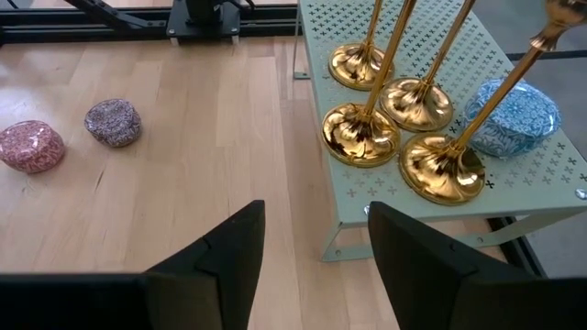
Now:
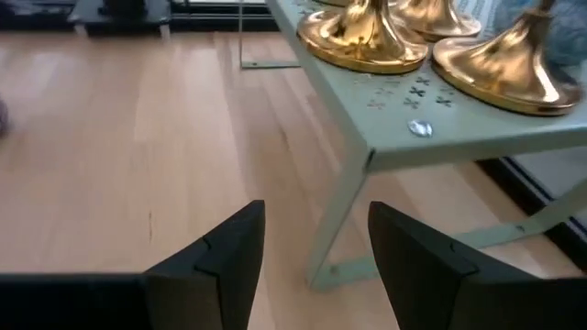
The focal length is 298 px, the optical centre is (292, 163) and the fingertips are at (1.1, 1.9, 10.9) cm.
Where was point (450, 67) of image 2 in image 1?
[408, 163]
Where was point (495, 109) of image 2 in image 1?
[421, 198]
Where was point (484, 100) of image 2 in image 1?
[416, 191]
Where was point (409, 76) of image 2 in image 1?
[380, 168]
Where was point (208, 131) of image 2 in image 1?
[266, 140]
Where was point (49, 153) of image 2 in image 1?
[166, 154]
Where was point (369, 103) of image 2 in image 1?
[348, 191]
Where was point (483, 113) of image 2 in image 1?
[415, 199]
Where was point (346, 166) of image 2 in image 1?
[331, 221]
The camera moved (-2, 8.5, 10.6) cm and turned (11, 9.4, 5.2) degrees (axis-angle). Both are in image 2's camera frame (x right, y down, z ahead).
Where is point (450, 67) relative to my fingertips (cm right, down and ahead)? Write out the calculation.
Match in image 1: (408, 163)
Lens distortion: small
Corrected for the turn = (408, 163) rotated by (-11, -9.4, -5.2) degrees = (358, 211)
Parallax in y = 211 - 67 = 144 px
Pixels from centre = 211 - 163 = 48 px
Depth = (focal length * move down - pixels from centre * move ahead) / parallax = (298 * 8.5 - 48 * 10.6) / 144 = (2533 - 508.8) / 144 = 2024.2 / 144 = 14.1 cm
Right of the camera = (x - centre x) * depth / focal length = (450 - 292) * 14.1 / 298 = 7.5 cm
Down from the camera = (y - centre y) * depth / focal length = (67 - 163) * 14.1 / 298 = -4.5 cm
From the fingertips = (right, down, depth) - fingertips = (7.5, -4.5, 14.1) - (1.1, 1.9, 10.9) = (6.4, -6.4, 3.2) cm
Between the fingers? no
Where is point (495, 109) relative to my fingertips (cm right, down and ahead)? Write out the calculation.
Match in image 1: (421, 198)
Lens distortion: small
Corrected for the turn = (421, 198) rotated by (-11, -9.4, -5.2) degrees = (375, 245)
Parallax in y = 245 - 109 = 136 px
Pixels from centre = 245 - 163 = 82 px
Depth = (focal length * move down - pixels from centre * move ahead) / parallax = (298 * 8.5 - 82 * 10.6) / 136 = (2533 - 869.2) / 136 = 1663.8 / 136 = 12.2 cm
Right of the camera = (x - centre x) * depth / focal length = (495 - 292) * 12.2 / 298 = 8.3 cm
Down from the camera = (y - centre y) * depth / focal length = (109 - 163) * 12.2 / 298 = -2.2 cm
From the fingertips = (right, down, depth) - fingertips = (8.3, -2.2, 12.2) - (1.1, 1.9, 10.9) = (7.2, -4.1, 1.3) cm
Between the fingers? no
